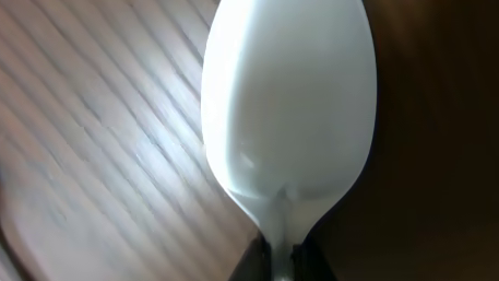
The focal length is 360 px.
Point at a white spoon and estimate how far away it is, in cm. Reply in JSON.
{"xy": [289, 82], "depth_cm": 7.9}
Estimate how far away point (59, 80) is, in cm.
8.5
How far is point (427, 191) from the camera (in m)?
0.09
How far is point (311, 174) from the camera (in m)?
0.09
